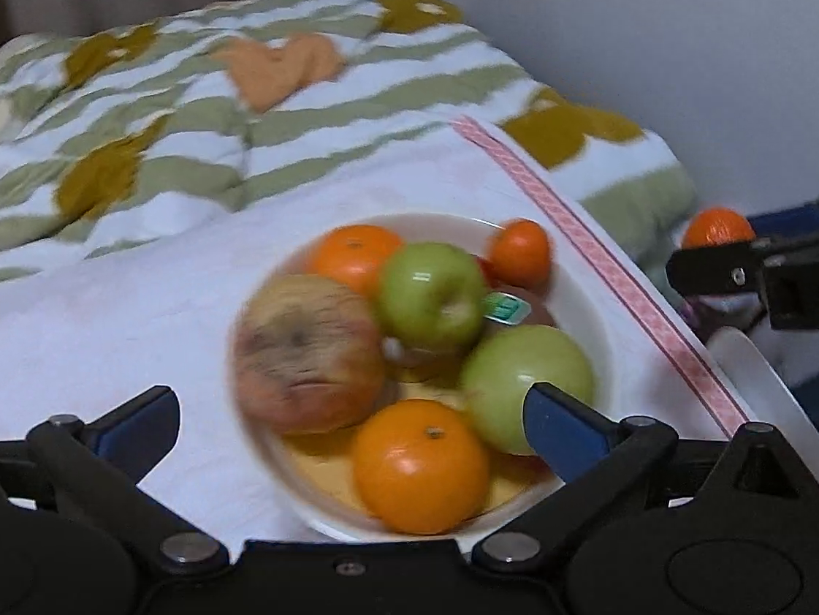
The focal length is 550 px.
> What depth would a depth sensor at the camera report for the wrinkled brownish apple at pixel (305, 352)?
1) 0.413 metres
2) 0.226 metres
2) 0.226 metres
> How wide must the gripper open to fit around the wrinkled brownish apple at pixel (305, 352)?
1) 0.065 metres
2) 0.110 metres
1) 0.065 metres
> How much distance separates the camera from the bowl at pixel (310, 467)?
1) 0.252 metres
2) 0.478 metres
1) 0.252 metres
